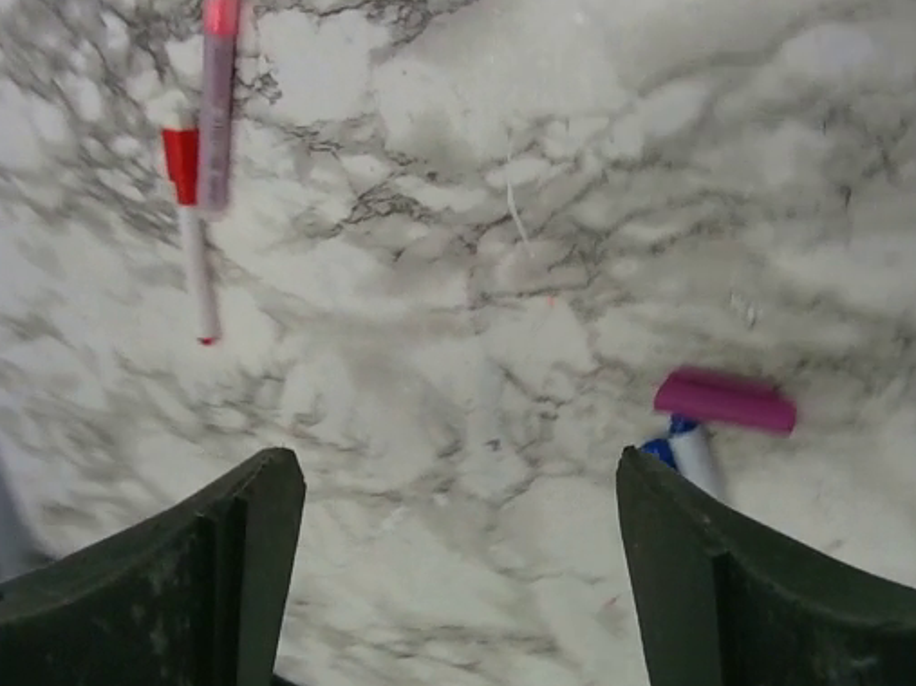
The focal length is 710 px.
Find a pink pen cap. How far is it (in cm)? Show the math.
Location: (701, 394)
Endpoints: (660, 386), (795, 413)
Size in the image = sqrt((795 - 660)**2 + (413 - 386)**2) = 138 px
Actual size ~ 4.0 cm
Depth = focal length * actual size / size in the image = 710 * 4.0 / 138 = 20.6 cm
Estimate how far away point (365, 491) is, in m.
0.341
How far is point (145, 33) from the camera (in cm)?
30.7
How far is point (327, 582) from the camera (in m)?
0.390
